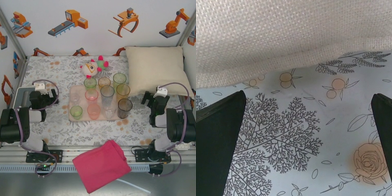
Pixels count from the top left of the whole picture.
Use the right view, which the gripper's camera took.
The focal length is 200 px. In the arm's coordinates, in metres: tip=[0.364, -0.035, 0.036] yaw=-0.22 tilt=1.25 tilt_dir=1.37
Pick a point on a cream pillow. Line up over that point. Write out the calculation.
Cream pillow: pixel (299, 11)
Spot straight below the gripper: (310, 105)
Error right in the image ≈ 0.001 m
Error up in the image ≈ 0.023 m
Image right, in the arm's axes = (cos(yaw), sin(yaw)) = (cos(-0.22), sin(-0.22)) = (0.976, -0.218)
Image up, in the arm's axes = (-sin(yaw), cos(yaw)) = (0.218, 0.976)
Move = error right × image right + error up × image up = 0.001 × (0.976, -0.218) + 0.023 × (0.218, 0.976) = (0.006, 0.022) m
Target = tip + move = (0.364, -0.035) + (0.006, 0.022) = (0.370, -0.013) m
Length of the move = √(0.006² + 0.022²) = 0.023 m
Lined up before the move (within 0.02 m)? 0.023 ≥ 0.02, so no
